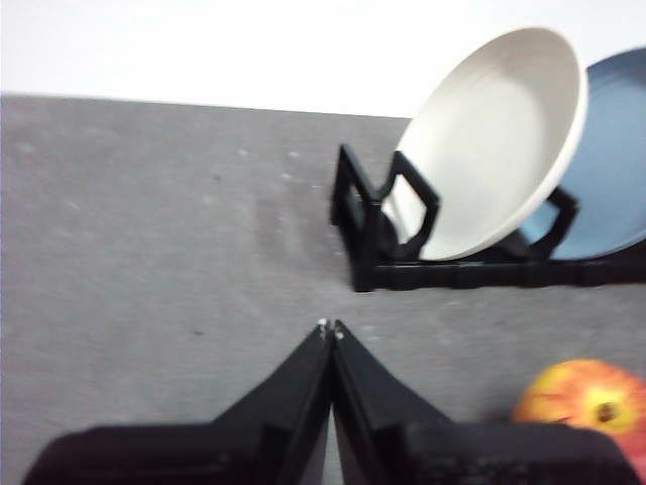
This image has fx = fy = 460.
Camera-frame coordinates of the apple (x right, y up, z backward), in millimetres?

(113, -67, -207)

